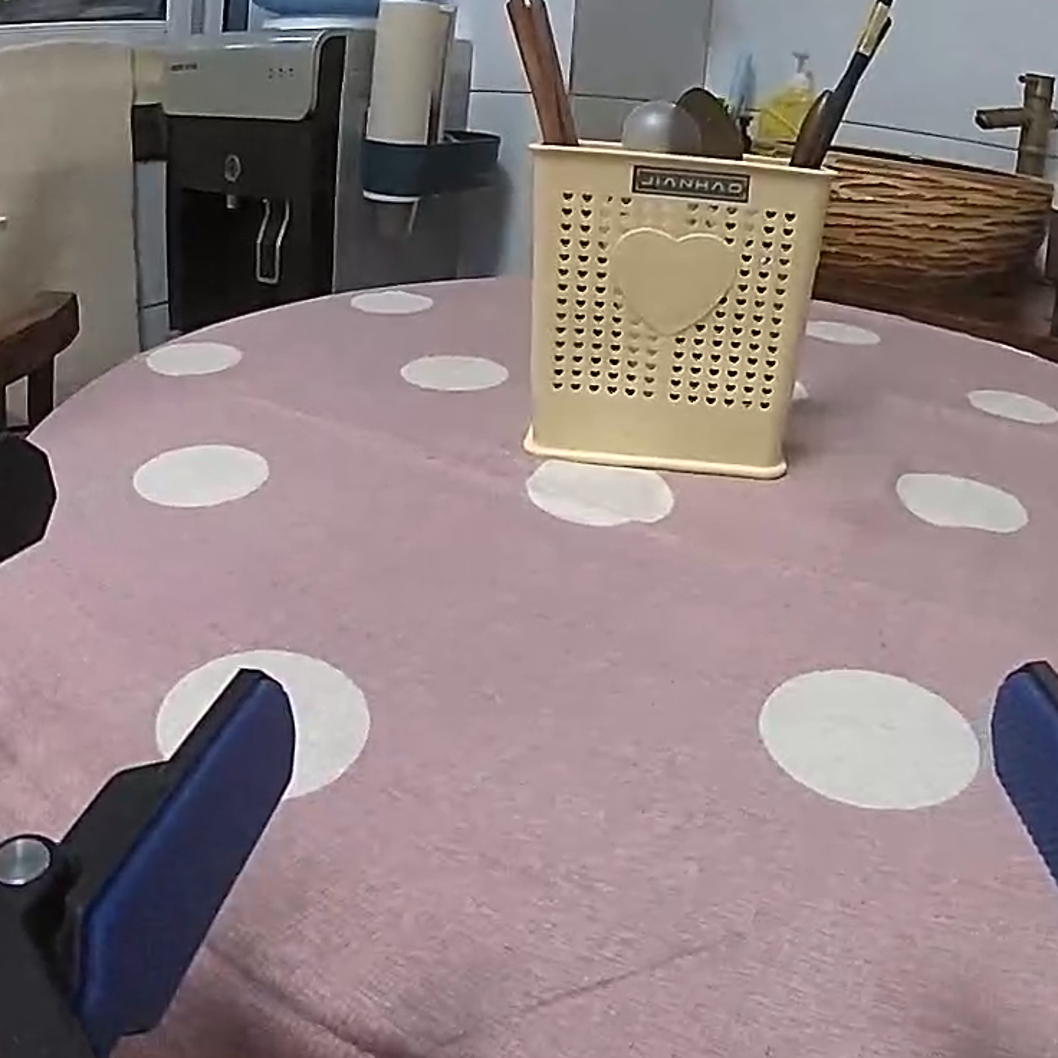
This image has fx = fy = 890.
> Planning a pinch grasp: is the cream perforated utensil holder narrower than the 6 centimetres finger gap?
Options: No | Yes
No
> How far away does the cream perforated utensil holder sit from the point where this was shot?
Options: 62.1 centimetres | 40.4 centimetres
40.4 centimetres
